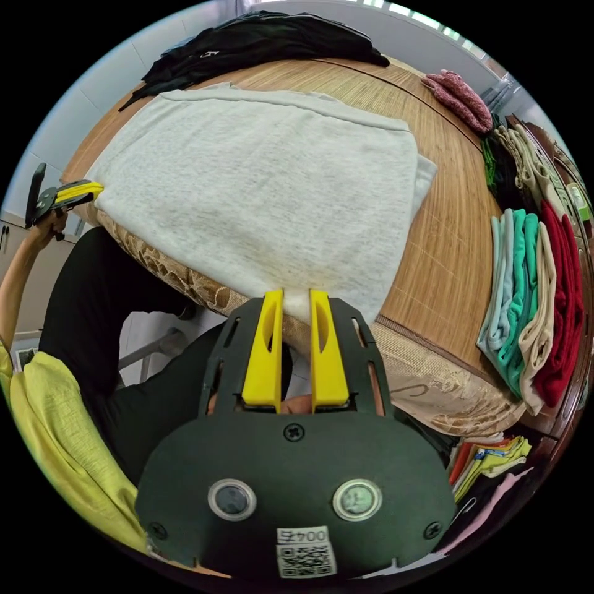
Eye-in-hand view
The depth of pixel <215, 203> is 163mm.
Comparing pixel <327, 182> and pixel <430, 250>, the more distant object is pixel <430, 250>.
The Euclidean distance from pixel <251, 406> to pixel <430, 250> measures 286mm.
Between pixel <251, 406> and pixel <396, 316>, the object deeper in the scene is pixel <396, 316>.
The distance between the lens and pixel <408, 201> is 151mm.
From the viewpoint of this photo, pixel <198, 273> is 200mm away.
